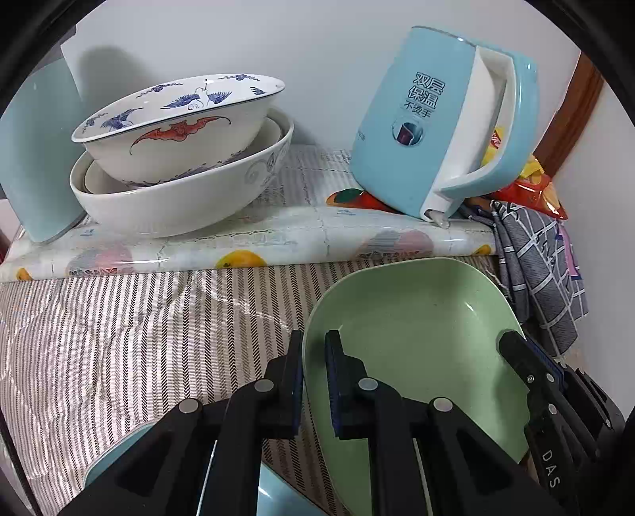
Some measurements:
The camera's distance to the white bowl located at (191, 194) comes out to 5 inches.
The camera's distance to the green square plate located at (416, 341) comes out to 5 inches.
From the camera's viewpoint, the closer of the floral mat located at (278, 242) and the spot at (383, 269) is the spot at (383, 269).
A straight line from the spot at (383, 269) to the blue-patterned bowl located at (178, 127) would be 5 inches long.
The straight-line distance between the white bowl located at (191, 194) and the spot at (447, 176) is 8 inches.
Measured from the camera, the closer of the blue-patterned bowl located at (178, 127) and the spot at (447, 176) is the blue-patterned bowl located at (178, 127).
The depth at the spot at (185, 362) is 5 inches.
